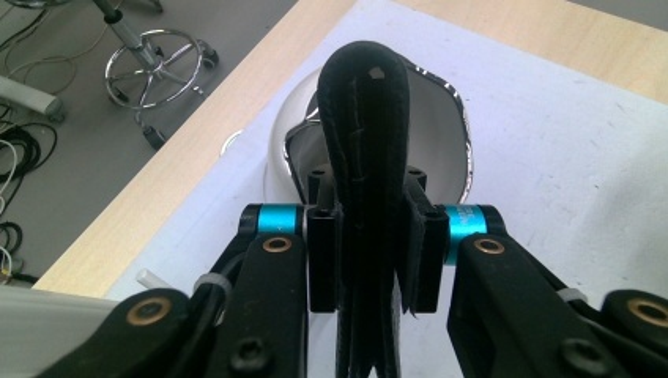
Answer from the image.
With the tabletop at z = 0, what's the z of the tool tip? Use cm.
16.7
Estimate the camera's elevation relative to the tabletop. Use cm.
27.4
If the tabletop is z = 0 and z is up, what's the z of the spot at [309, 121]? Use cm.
11.9
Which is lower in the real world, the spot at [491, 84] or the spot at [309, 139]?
spot at [491, 84]
